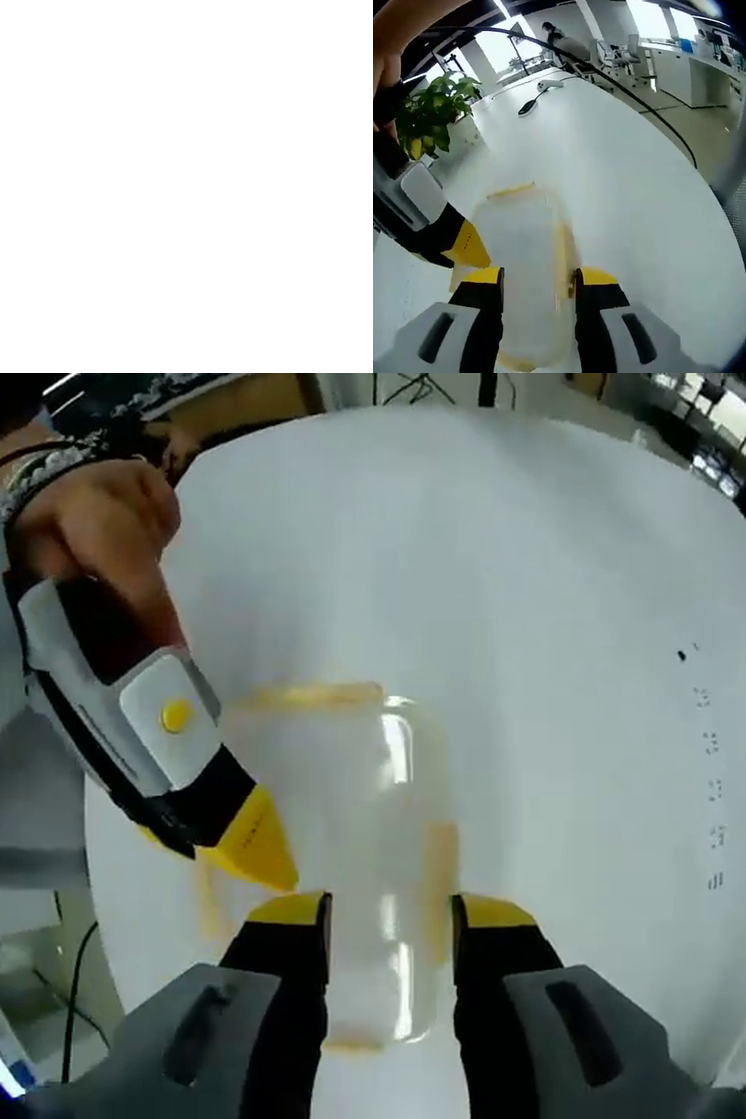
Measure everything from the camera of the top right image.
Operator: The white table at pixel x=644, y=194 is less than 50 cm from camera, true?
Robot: yes
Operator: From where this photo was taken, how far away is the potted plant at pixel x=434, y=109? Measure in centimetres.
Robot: Around 34 cm.
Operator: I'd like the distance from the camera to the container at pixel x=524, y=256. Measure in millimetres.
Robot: Looks like 201 mm.
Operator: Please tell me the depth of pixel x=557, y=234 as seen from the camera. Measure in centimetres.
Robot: It's roughly 21 cm from the lens.
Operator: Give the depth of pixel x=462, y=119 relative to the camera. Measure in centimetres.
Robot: Roughly 43 cm from the viewpoint.
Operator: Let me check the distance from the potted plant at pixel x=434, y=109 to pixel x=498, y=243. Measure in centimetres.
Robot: Roughly 43 cm in a straight line.
